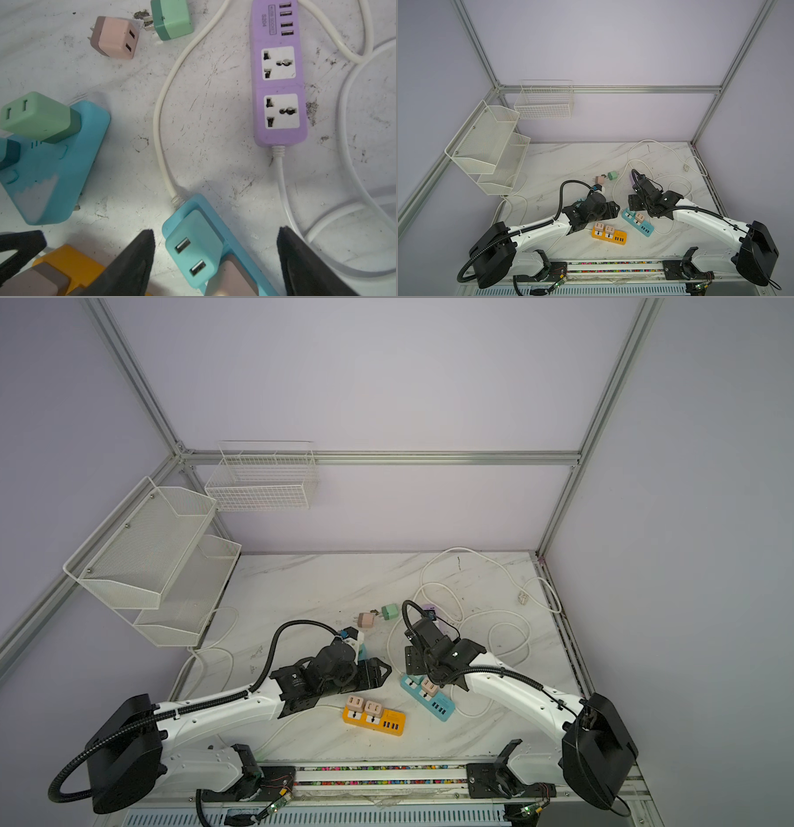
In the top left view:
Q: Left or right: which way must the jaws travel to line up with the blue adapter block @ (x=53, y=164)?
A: left
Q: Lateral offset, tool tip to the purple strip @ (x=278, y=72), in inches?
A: right by 2.8 in
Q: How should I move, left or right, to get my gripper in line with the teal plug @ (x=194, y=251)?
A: left
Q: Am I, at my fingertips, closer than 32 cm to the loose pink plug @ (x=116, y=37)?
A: yes
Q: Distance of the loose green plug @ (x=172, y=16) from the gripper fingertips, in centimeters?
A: 22.9 cm
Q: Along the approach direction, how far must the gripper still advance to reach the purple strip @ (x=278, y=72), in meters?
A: 0.128 m
